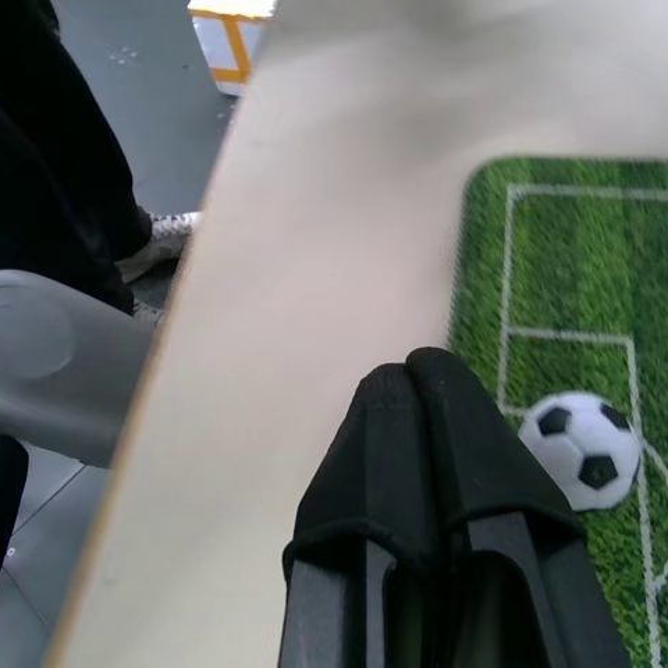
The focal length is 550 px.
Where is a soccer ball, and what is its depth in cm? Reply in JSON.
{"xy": [583, 441], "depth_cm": 10.5}
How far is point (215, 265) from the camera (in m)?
0.154
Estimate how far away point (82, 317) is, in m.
0.332
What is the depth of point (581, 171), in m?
0.159
